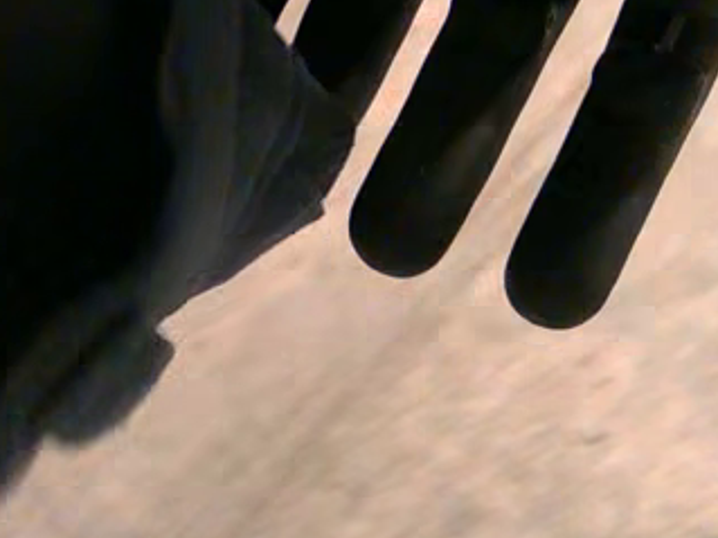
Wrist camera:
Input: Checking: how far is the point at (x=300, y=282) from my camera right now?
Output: Approx. 75.7 cm
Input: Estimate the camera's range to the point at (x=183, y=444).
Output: Approx. 71.6 cm
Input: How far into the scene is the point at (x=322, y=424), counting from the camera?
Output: Approx. 70.9 cm
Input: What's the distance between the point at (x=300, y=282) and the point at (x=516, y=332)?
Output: Approx. 18.3 cm
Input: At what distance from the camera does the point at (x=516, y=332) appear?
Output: Approx. 71.8 cm
